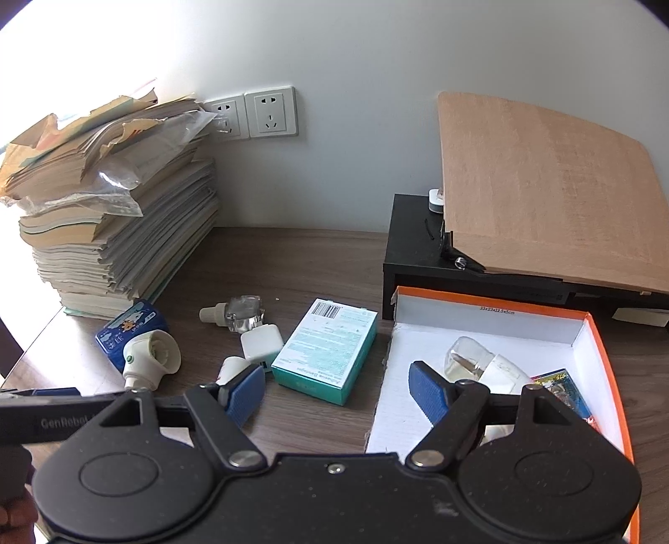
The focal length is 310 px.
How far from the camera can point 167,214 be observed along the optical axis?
0.406 m

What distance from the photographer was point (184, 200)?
0.440 m

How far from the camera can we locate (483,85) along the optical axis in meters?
0.332

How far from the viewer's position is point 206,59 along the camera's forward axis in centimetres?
37.9

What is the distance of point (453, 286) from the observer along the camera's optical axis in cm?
29.9

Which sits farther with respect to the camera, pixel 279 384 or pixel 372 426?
pixel 279 384

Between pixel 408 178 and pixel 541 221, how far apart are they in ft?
0.743

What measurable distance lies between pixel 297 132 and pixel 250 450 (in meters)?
0.483

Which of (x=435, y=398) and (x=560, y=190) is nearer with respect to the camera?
(x=435, y=398)

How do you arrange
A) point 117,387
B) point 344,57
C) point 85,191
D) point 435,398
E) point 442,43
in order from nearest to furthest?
1. point 435,398
2. point 85,191
3. point 117,387
4. point 442,43
5. point 344,57

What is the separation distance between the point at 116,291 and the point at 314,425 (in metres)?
0.295

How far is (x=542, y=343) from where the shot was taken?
0.294 m

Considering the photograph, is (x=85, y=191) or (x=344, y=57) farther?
(x=344, y=57)

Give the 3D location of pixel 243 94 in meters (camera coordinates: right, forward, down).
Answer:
(-0.149, 0.411, -0.320)

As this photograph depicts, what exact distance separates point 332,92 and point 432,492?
0.482 meters

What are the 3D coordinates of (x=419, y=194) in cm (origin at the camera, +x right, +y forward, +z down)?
(12.9, 46.1, -15.5)

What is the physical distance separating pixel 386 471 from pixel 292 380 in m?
0.226

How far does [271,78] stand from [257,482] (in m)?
0.511

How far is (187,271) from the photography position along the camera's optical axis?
1.483 feet

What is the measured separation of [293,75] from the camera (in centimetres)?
38.5

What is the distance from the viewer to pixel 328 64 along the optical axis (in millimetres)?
366

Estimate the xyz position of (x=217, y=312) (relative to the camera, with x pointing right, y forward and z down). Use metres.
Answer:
(-0.136, 0.336, 0.021)

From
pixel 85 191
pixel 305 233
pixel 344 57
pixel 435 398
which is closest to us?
pixel 435 398
